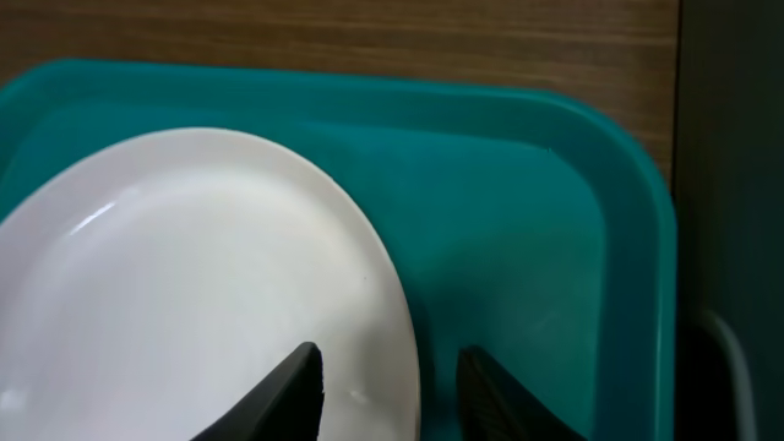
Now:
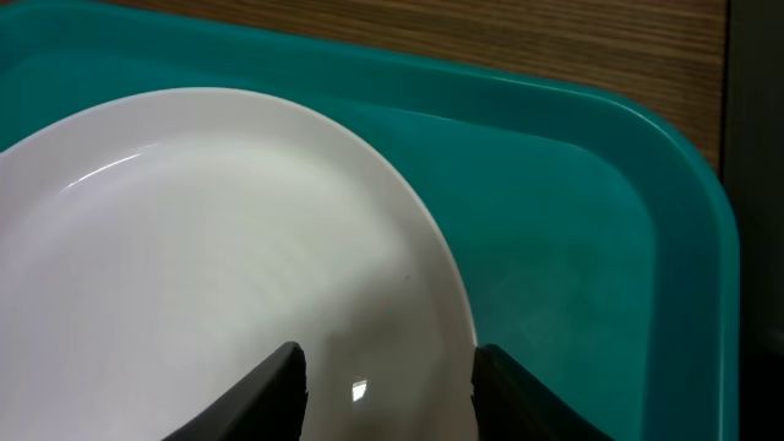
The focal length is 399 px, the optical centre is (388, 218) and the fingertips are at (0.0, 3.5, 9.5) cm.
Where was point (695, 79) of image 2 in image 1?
[648, 63]
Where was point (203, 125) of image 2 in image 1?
[189, 162]
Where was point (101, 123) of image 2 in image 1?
[103, 166]
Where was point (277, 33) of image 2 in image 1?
[246, 70]
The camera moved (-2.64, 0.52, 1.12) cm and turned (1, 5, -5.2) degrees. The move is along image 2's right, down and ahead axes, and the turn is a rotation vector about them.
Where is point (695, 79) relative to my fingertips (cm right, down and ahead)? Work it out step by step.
Same point in image 1: (648, 63)
Lens distortion: small
With the camera's turn undone = (648, 63) rotated by (-1, -5, 5.2) degrees = (611, 100)
Shift in x = 611 − 695 = -84 px
Pixels from centre = 611 − 388 = 223 px
Depth = (focal length × move right − pixels from centre × move ahead) ÷ shift = (399 × (-2.64) − 223 × 1.12) ÷ (-84) = (-1053.36 − 249.76) ÷ (-84) = -1303.12 ÷ (-84) = 15.5 cm
Right of the camera ≈ 12.1 cm
Down from the camera ≈ -5.5 cm
From the fingertips = (right, down, depth) − fingertips = (12.1, -5.5, 15.5) − (0.0, 3.5, 9.5) = (12.1, -9.0, 6.0) cm
Between the fingers? no
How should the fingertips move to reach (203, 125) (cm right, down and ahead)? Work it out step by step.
Same point in image 1: (189, 162)
Lens distortion: small
With the camera's turn undone = (189, 162) rotated by (-1, -5, 5.2) degrees = (150, 146)
Shift in x = 150 − 203 = -53 px
Pixels from centre = 150 − 388 = -238 px
Depth = (focal length × move right − pixels from centre × move ahead) ÷ shift = (399 × (-2.64) − (-238) × 1.12) ÷ (-53) = (-1053.36 − (-266.56)) ÷ (-53) = -786.8 ÷ (-53) = 14.8 cm
Right of the camera = (x − centre x) × depth ÷ focal length = (203 − 388) × 14.8 ÷ 399 = -6.9 cm
Down from the camera = (y − centre y) × depth ÷ focal length = (125 − 218) × 14.8 ÷ 399 = -3.4 cm
From the fingertips = (right, down, depth) − fingertips = (-6.9, -3.4, 14.8) − (0.0, 3.5, 9.5) = (-6.9, -6.9, 5.3) cm
Between the fingers? no
